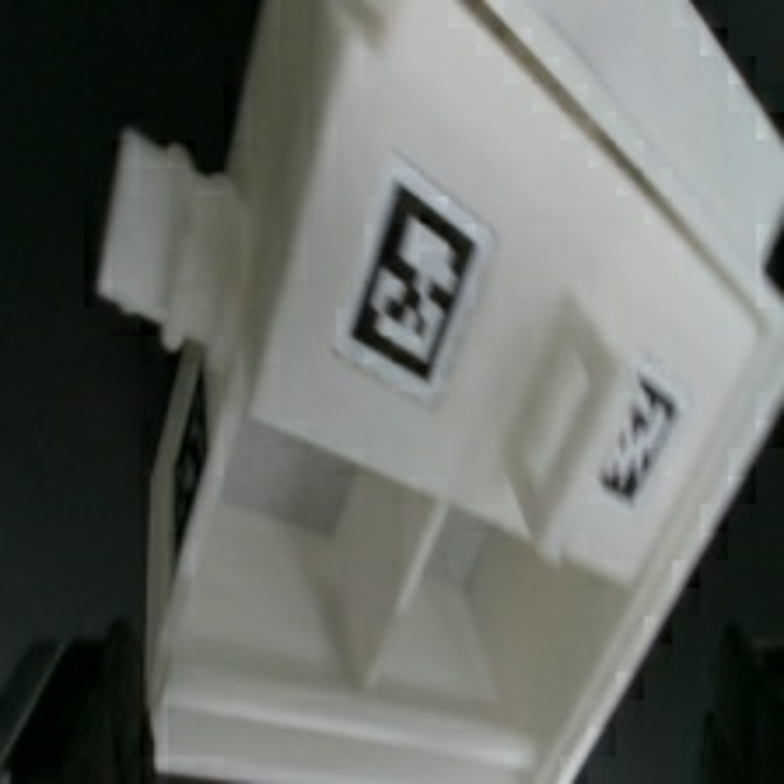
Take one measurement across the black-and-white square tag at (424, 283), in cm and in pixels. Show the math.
True size ≈ 2.2 cm
Edges: (366, 265), (470, 298)
Apparent size = √((470 − 366)² + (298 − 265)²) = 109 px
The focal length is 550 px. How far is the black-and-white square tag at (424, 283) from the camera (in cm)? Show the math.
Depth = focal length × true size / apparent size = 550 × 2.2 / 109 = 11.1 cm
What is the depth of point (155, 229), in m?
0.108
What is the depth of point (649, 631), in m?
0.173
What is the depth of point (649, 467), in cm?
15.3
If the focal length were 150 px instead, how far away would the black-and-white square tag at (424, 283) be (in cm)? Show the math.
Depth = focal length × true size / apparent size = 150 × 2.2 / 109 = 3.0 cm
